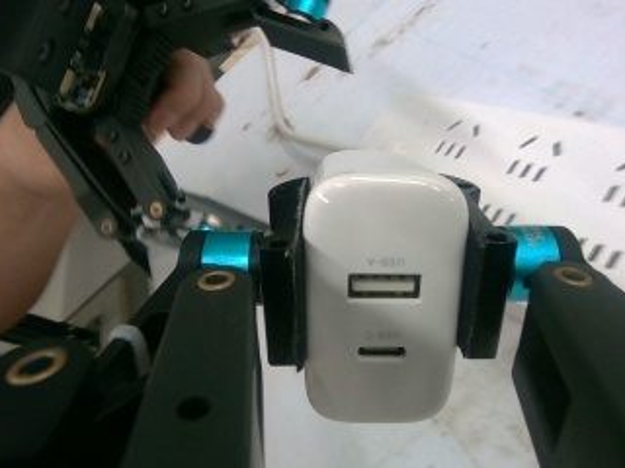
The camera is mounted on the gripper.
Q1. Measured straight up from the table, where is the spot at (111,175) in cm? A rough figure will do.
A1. Its height is 13 centimeters.

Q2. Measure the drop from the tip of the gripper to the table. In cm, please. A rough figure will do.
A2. I'd estimate 11 centimeters.

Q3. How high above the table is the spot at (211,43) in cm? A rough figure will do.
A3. It's 13 centimeters up.

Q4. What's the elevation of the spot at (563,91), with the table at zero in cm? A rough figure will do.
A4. It's 0 centimeters up.

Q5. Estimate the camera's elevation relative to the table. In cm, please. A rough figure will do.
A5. The camera is at 19 centimeters.

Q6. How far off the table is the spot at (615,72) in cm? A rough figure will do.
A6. Its height is 0 centimeters.

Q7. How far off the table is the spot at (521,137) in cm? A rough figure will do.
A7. Its height is 3 centimeters.

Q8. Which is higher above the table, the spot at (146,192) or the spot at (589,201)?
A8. It's the spot at (146,192).

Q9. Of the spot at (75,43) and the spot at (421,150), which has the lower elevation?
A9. It's the spot at (421,150).

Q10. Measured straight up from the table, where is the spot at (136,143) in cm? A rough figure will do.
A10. Its height is 13 centimeters.

